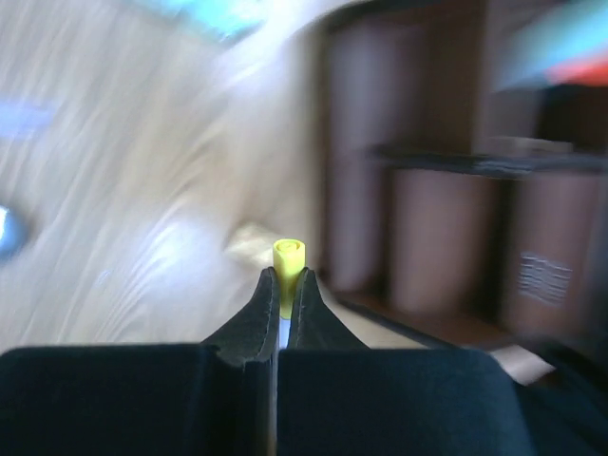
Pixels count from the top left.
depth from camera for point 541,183 19.7 cm.
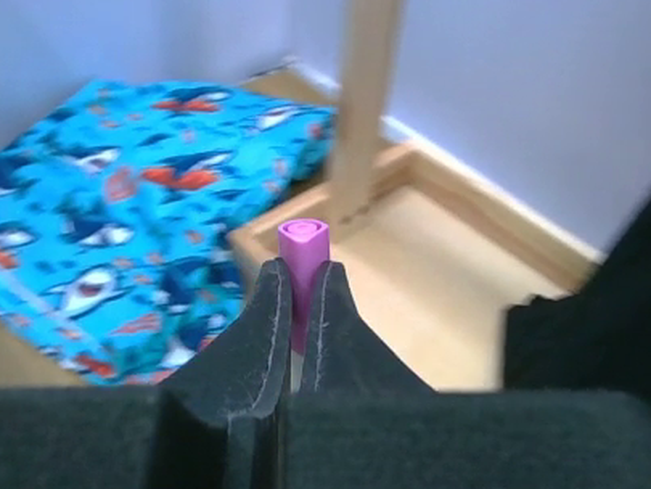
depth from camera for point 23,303 52.0 cm.
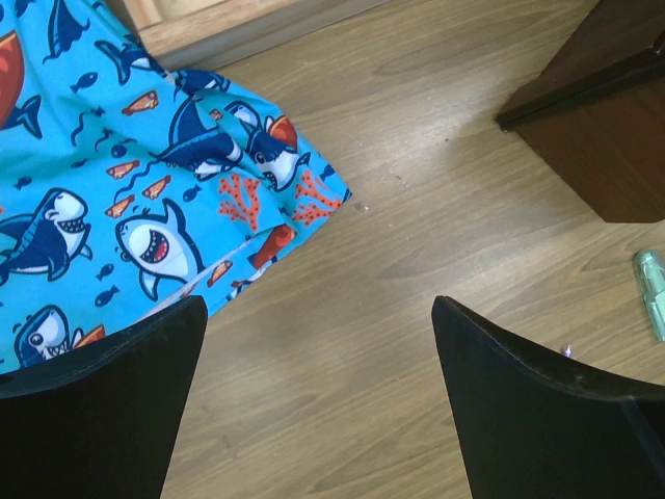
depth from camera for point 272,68 30.2 cm.
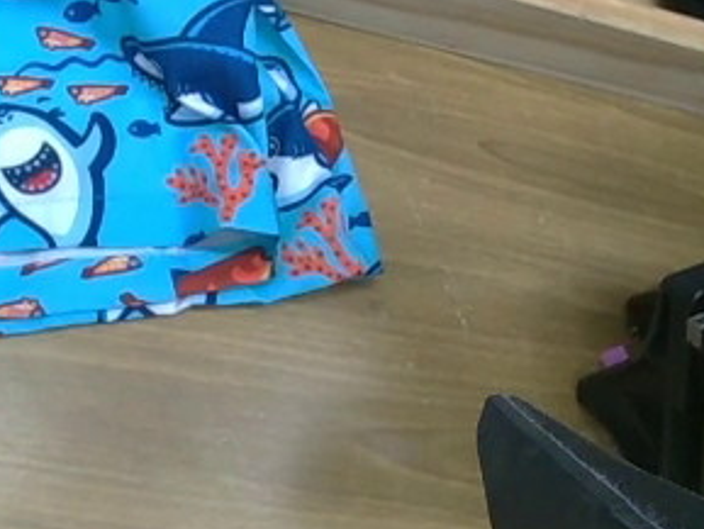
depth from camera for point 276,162 40.9 cm.
